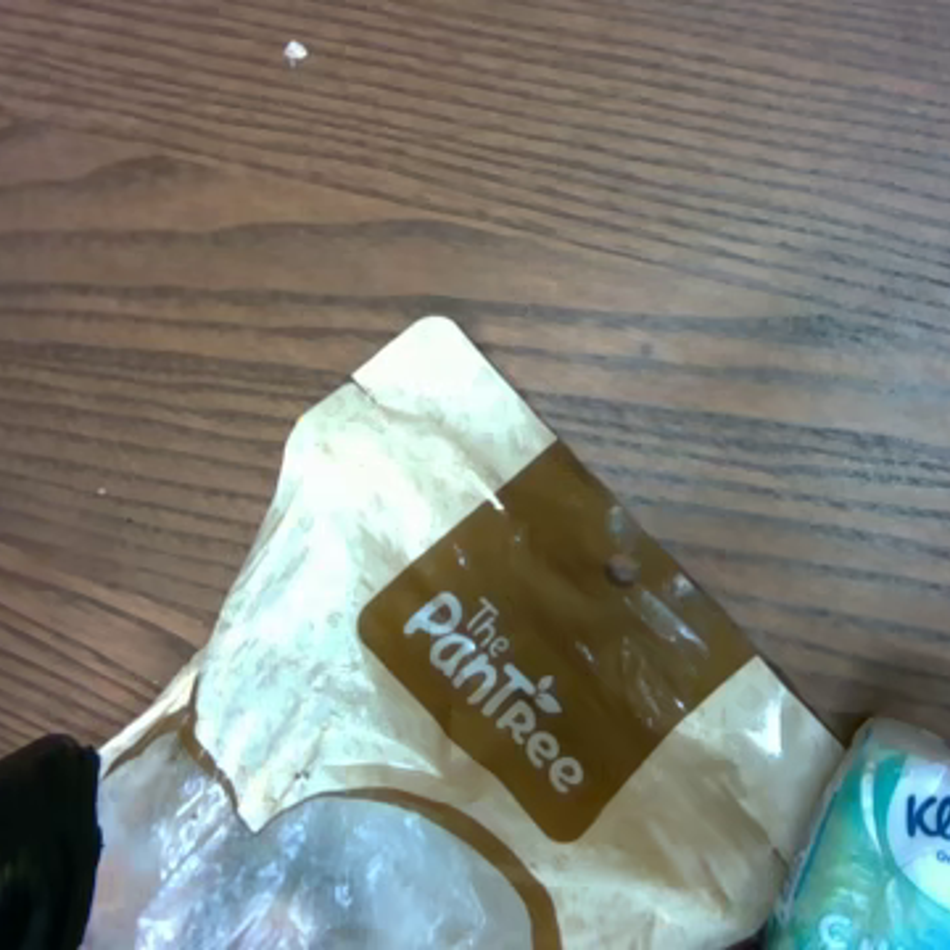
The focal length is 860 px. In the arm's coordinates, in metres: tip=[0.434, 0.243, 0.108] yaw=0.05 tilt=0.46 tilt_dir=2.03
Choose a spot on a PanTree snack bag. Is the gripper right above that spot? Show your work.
PanTree snack bag: pixel (478, 750)
Spot straight below the gripper: (639, 615)
Gap right in the image ≈ -0.032 m
Gap up in the image ≈ -0.026 m
Image right, in the arm's axes = (cos(yaw), sin(yaw)) = (cos(0.05), sin(0.05)) = (0.999, 0.050)
Image up, in the arm's axes = (-sin(yaw), cos(yaw)) = (-0.050, 0.999)
Move = gap right * image right + gap up * image up = -0.032 * (0.999, 0.050) + (-0.026) * (-0.050, 0.999) = (-0.031, -0.028) m
Target = tip + move = (0.434, 0.243) + (-0.031, -0.028) = (0.403, 0.215) m
Length of the move = sqrt((-0.031)^2 + (-0.028)^2) = 0.042 m
Lined up (within 0.02 m)? 0.042 >= 0.02, so no
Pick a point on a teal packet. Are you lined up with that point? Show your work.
Teal packet: pixel (877, 895)
Spot straight below the gripper: (639, 615)
Gap right in the image ≈ 0.049 m
Gap up in the image ≈ -0.052 m
Image right, in the arm's axes = (cos(yaw), sin(yaw)) = (cos(0.05), sin(0.05)) = (0.999, 0.050)
Image up, in the arm's axes = (-sin(yaw), cos(yaw)) = (-0.050, 0.999)
Move = gap right * image right + gap up * image up = 0.049 * (0.999, 0.050) + (-0.052) * (-0.050, 0.999) = (0.052, -0.049) m
Target = tip + move = (0.434, 0.243) + (0.052, -0.049) = (0.486, 0.194) m
Length of the move = sqrt(0.052^2 + (-0.049)^2) = 0.071 m
Lined up (within 0.02 m)? 0.071 >= 0.02, so no
